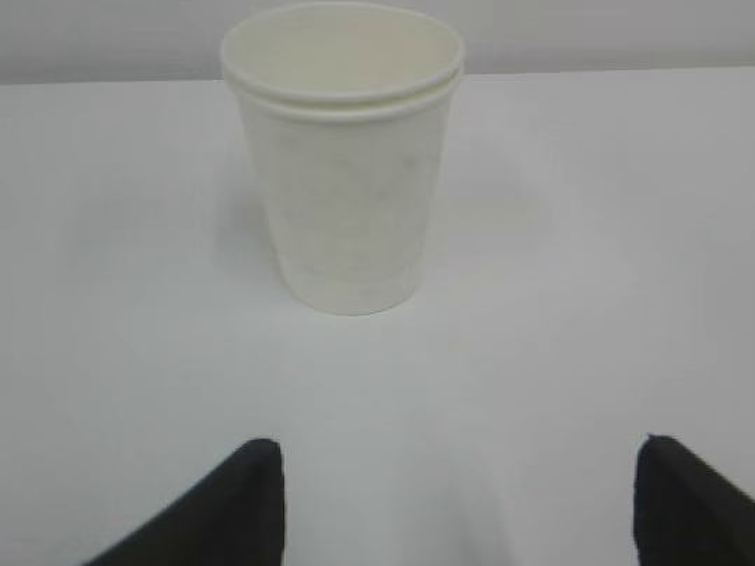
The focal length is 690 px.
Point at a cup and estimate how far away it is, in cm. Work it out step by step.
Location: (348, 157)
Endpoints: (246, 135), (436, 176)
Size in the image = √((436 − 246)² + (176 − 135)²) = 194 px
Physical size ≈ 6.2 cm
Distance from the camera = focal length × physical size ÷ size in the image = 690 × 6.2 ÷ 194 = 22.1 cm
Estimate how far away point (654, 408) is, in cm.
22.8
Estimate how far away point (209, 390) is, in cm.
22.2
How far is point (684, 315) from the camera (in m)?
0.265
